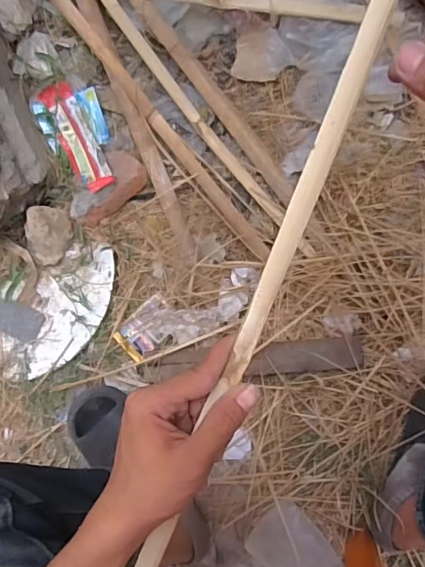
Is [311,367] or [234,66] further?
[234,66]

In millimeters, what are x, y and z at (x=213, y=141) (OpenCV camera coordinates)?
(4, -224, 831)

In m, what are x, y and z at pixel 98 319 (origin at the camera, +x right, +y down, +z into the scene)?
(-0.197, 0.067, 0.824)

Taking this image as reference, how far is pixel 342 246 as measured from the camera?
30.36 inches

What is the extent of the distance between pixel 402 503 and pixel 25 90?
34.71 inches

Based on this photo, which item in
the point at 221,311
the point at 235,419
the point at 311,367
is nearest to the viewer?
the point at 235,419

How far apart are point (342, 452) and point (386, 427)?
81 mm

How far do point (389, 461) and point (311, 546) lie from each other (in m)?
0.187

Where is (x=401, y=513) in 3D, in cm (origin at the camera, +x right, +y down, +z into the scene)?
(26.4, 31.9, 60.2)

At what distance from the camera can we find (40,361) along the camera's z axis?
830 millimetres

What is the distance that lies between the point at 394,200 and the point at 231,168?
27.2 cm

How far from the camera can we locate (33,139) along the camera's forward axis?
84.4 centimetres

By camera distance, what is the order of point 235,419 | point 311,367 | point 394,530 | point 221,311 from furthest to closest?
point 221,311
point 311,367
point 394,530
point 235,419

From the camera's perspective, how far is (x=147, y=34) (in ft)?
2.789

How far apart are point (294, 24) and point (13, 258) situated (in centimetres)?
61.1

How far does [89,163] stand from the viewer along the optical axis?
838 mm

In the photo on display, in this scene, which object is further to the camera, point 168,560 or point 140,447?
point 168,560

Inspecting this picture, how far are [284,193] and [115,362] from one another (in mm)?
399

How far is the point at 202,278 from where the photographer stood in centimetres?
80.5

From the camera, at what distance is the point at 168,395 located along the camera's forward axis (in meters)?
0.312

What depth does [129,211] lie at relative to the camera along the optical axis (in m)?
0.851

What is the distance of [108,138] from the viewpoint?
2.866 ft

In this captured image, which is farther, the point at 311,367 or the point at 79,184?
the point at 79,184
